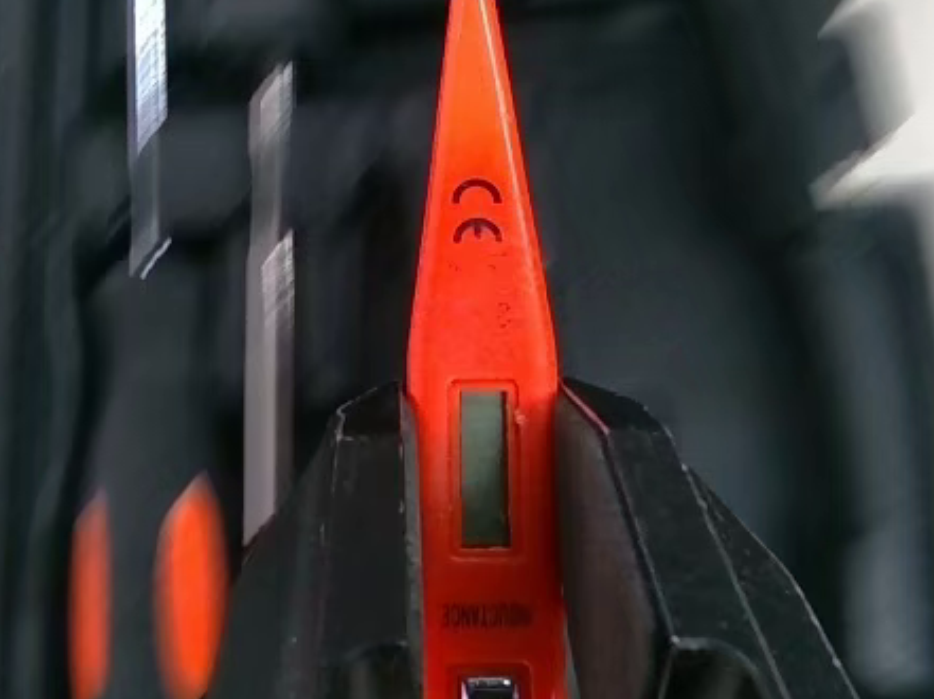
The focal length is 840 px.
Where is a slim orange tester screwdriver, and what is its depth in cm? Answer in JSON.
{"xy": [483, 378], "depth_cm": 8.9}
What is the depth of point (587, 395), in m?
0.09
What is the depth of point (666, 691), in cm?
6.1
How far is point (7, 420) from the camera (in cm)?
13.1
